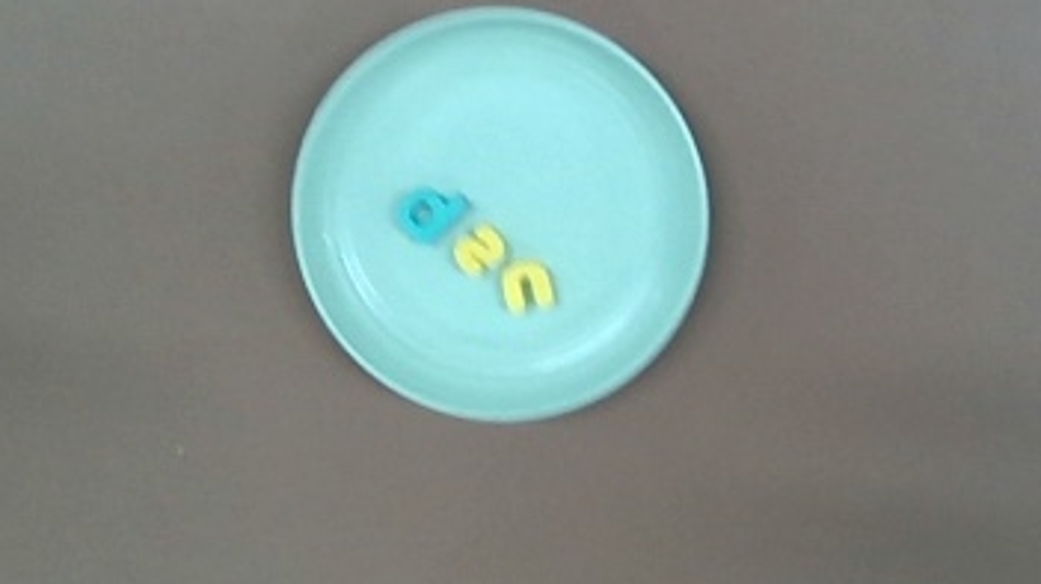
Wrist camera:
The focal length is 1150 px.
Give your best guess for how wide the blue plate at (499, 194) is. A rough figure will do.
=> About 8 in.
